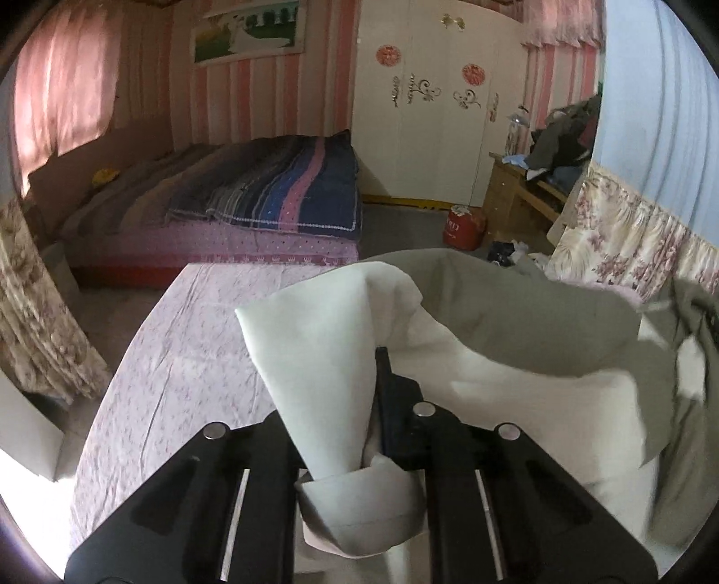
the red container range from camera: 1.9 m
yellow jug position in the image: no yellow jug in view
